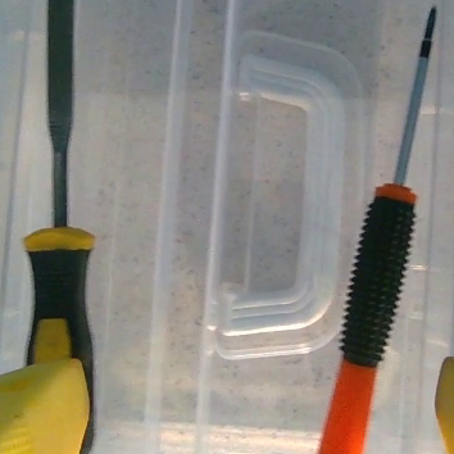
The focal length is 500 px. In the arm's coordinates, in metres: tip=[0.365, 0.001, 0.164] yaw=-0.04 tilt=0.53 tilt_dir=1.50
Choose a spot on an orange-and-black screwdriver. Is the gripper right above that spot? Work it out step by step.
Orange-and-black screwdriver: pixel (373, 282)
Spot straight below the gripper: (253, 292)
Error right in the picture ≈ 0.029 m
Error up in the picture ≈ 0.015 m
Picture right, in the arm's axes = (cos(yaw), sin(yaw)) = (cos(-0.04), sin(-0.04)) = (0.999, -0.040)
Picture up, in the arm's axes = (-sin(yaw), cos(yaw)) = (0.040, 0.999)
Move = error right * picture right + error up * picture up = 0.029 * (0.999, -0.040) + 0.015 * (0.040, 0.999) = (0.030, 0.014) m
Target = tip + move = (0.365, 0.001) + (0.030, 0.014) = (0.395, 0.015) m
Length of the move = sqrt(0.030^2 + 0.014^2) = 0.033 m
Lined up (within 0.02 m)? 0.033 >= 0.02, so no
